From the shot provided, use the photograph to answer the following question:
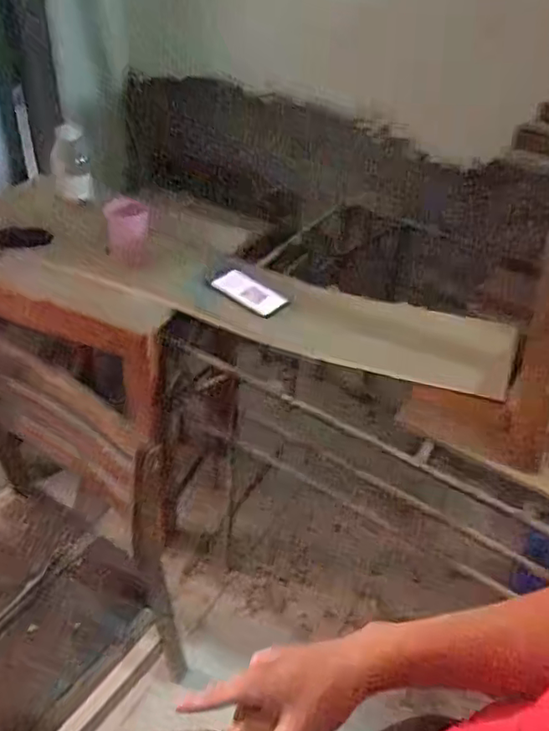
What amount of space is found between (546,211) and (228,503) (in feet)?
3.04

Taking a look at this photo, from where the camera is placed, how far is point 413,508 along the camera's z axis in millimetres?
1023

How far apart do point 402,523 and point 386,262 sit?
55.1 cm

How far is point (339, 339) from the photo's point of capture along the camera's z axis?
41.84 inches

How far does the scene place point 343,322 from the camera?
1.10m

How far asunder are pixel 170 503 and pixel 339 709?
3.265 feet

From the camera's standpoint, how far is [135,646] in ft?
3.19

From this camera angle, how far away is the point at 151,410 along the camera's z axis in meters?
1.26

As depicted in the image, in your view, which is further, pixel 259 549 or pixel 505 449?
pixel 259 549

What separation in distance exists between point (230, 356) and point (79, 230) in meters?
0.42

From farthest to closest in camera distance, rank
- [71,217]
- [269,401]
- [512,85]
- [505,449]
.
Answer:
[71,217]
[269,401]
[505,449]
[512,85]

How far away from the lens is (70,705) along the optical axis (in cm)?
91.8

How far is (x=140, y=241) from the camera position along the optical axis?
1.17m

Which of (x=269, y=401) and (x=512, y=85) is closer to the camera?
(x=512, y=85)

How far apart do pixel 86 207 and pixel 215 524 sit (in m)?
0.77

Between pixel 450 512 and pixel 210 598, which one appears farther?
pixel 210 598

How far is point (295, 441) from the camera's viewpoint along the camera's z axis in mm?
1090

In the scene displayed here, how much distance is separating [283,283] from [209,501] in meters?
0.55

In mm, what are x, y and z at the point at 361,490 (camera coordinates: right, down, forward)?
(159, 227, 1065)

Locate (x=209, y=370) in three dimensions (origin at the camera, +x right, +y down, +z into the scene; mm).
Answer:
(-125, 9, 1133)

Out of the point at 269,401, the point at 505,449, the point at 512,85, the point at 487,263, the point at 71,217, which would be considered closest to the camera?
the point at 512,85

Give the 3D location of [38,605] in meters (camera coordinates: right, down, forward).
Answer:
(-0.389, 0.396, 0.965)

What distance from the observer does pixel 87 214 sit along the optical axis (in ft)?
3.90
